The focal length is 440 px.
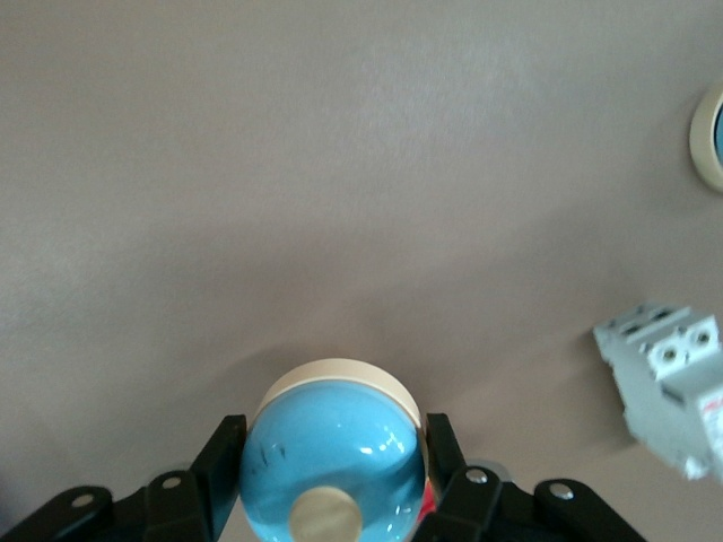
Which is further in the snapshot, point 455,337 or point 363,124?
point 455,337

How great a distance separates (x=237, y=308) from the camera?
0.223m

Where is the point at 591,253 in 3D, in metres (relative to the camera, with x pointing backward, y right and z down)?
(-0.236, 0.123, -0.010)

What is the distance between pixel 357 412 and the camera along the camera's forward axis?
12.8 cm

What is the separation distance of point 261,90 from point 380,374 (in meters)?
0.145

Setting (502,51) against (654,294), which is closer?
(502,51)

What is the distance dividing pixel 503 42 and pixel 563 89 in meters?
0.039

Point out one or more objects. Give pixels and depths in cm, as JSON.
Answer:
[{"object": "blue bell", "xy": [333, 457], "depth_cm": 12.0}]

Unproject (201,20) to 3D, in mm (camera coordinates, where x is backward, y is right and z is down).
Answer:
(-199, -75, -116)

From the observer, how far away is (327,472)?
11.9cm

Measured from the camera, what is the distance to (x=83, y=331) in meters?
0.217

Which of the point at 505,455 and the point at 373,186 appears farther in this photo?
the point at 505,455

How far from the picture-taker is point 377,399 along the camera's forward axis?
0.134 metres

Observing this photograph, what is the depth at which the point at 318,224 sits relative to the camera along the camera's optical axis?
0.220m

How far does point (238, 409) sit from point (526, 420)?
0.528 ft

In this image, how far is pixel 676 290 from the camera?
0.244m

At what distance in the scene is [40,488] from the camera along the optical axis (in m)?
0.228

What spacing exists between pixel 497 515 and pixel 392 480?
32 mm
